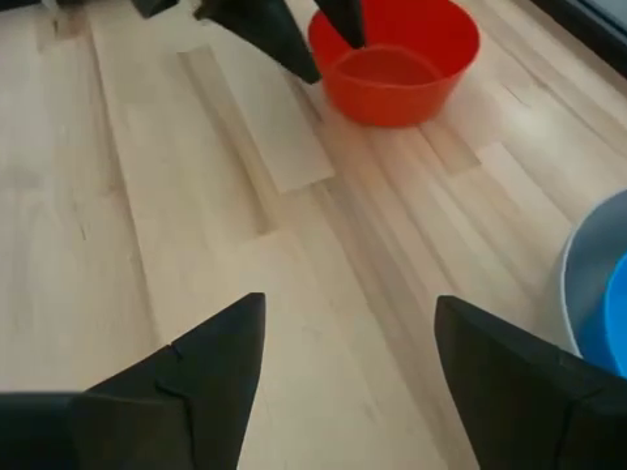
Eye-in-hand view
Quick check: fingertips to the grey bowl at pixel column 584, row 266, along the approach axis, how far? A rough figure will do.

10 centimeters

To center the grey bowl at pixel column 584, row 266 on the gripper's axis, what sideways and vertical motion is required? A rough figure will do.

13 centimeters to the right / 4 centimeters down

